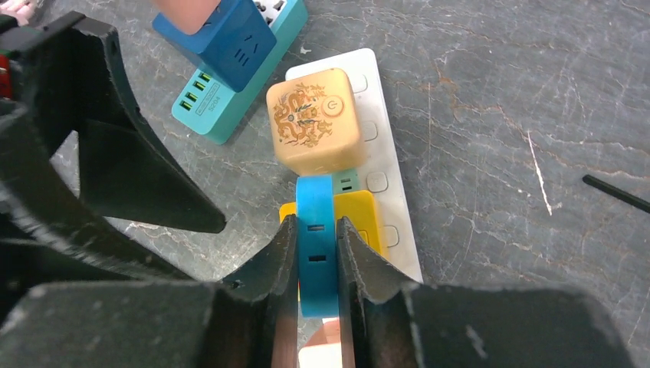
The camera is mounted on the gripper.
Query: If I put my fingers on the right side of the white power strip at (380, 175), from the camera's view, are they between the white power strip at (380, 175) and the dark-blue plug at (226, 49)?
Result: no
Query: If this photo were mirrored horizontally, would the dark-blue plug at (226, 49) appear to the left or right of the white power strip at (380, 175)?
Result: right
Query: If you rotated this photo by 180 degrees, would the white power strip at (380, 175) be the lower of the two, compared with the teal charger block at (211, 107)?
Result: no
